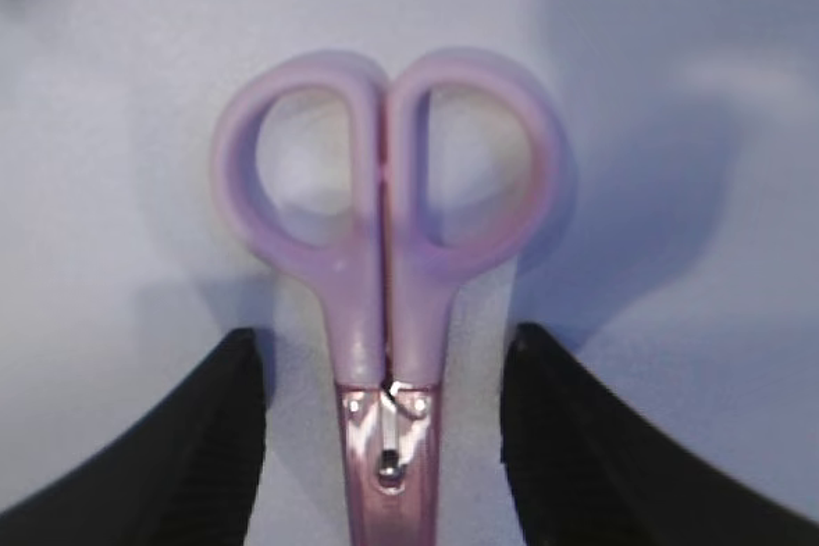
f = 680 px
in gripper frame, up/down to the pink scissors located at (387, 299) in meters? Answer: Up 0.012 m
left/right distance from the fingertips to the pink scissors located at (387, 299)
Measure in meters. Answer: Right 0.001 m
